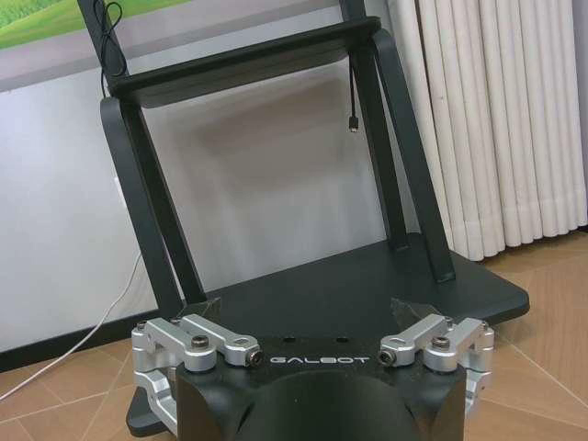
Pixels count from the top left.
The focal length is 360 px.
Give the depth of the surface at (91, 318) relative to the camera. No need to be exact.
About 38 inches from the camera.
Straight-line distance, the surface at (44, 141) to the black TV stand at (276, 175)? No need to be exact.
The distance is about 22 inches.
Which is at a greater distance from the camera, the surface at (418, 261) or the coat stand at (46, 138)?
This photo doesn't show any coat stand.
